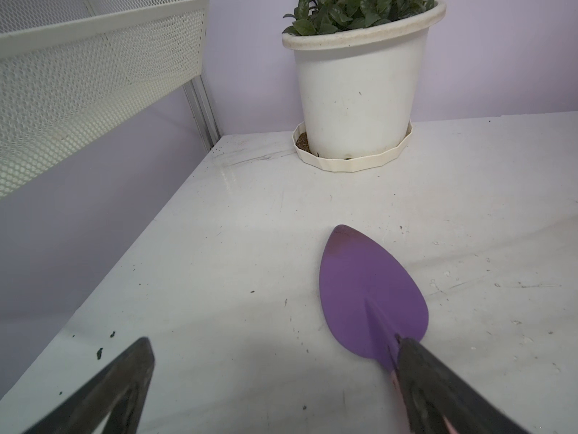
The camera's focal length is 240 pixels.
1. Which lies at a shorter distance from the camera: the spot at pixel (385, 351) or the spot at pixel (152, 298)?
the spot at pixel (385, 351)
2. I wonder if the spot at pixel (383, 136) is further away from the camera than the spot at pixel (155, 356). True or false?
true
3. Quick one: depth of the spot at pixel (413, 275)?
about 0.202 metres
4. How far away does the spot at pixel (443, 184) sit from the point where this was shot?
about 0.273 metres
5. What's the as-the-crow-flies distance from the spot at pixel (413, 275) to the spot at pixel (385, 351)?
about 0.067 metres
